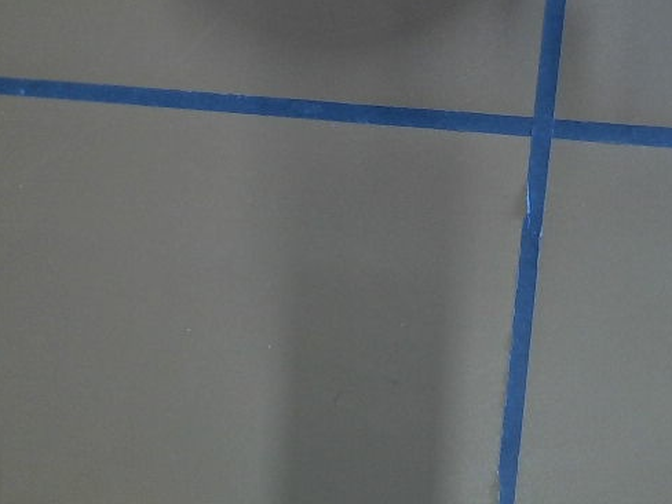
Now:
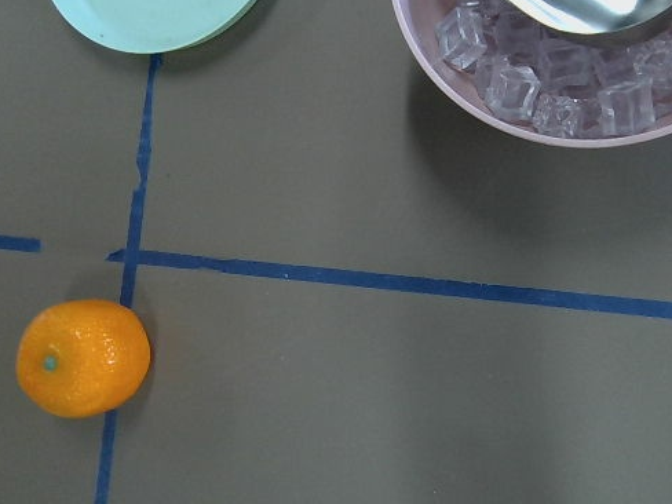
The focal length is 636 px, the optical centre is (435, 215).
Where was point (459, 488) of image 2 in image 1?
[215, 324]
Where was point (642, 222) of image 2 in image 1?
[417, 20]
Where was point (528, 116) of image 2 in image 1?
out of view
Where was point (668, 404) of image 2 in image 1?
[440, 224]
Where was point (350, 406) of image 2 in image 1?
[96, 239]
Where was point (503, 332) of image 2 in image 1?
[263, 150]
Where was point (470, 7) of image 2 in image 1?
out of view
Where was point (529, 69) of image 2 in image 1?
out of view
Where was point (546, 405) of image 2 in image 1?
[309, 230]
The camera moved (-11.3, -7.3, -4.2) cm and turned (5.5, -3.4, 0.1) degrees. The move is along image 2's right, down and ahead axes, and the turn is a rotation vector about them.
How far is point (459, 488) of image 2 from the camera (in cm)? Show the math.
Same point in image 1: (215, 324)
Lens distortion: small
Without the rotation = (215, 324) rotated by (-5.5, 3.4, -0.1) degrees = (253, 386)
Shift in x = 253 - 459 = -206 px
Pixels from centre = 253 - 435 = -182 px
Depth = (focal length * move right - pixels from centre * move ahead) / shift = (636 * (-11.3) - (-182) * (-4.2)) / (-206) = (-7186.8 - 764.4) / (-206) = -7951.2 / (-206) = 38.6 cm
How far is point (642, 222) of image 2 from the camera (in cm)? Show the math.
Same point in image 1: (417, 20)
Lens distortion: small
Without the rotation = (417, 20) rotated by (-5.5, 3.4, -0.1) degrees = (454, 85)
Shift in x = 454 - 642 = -188 px
Pixels from centre = 454 - 435 = 19 px
Depth = (focal length * move right - pixels from centre * move ahead) / shift = (636 * (-11.3) - 19 * (-4.2)) / (-188) = (-7186.8 - (-79.8)) / (-188) = -7107 / (-188) = 37.8 cm
